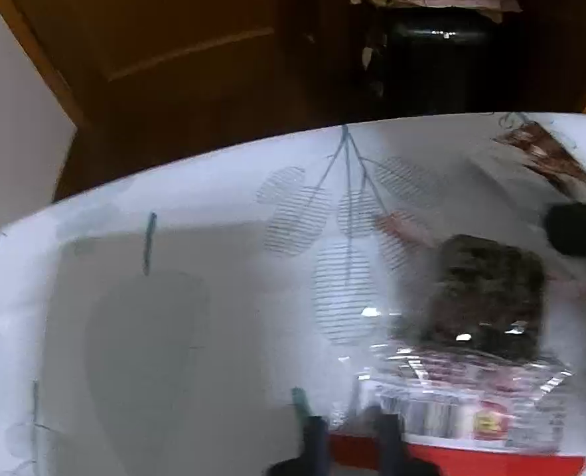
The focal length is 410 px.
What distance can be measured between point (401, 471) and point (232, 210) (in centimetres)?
11.7

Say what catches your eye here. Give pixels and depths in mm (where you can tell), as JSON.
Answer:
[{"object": "brown bar", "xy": [541, 157], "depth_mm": 146}, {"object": "patterned table", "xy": [150, 343], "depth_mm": 141}, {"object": "clear packet", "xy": [468, 383]}]

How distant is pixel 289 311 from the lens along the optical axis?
0.453ft

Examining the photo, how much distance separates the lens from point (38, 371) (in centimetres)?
14.5

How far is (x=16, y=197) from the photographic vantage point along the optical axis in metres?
0.936

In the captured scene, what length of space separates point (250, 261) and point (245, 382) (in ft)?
0.147

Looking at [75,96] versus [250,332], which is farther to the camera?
[75,96]

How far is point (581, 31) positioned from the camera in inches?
18.76

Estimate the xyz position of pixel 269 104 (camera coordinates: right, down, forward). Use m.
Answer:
(-0.079, -0.404, 1.188)

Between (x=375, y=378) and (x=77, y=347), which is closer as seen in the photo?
(x=375, y=378)

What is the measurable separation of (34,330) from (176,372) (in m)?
0.080

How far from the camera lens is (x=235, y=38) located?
111.3 centimetres

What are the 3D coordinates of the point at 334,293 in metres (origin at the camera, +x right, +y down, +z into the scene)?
(0.014, 0.019, 0.139)

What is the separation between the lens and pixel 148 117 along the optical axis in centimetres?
126.8

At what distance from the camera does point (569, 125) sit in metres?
0.168

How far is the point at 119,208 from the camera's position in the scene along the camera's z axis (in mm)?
179

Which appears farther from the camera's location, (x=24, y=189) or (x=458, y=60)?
(x=24, y=189)

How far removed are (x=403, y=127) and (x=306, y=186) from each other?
53 mm
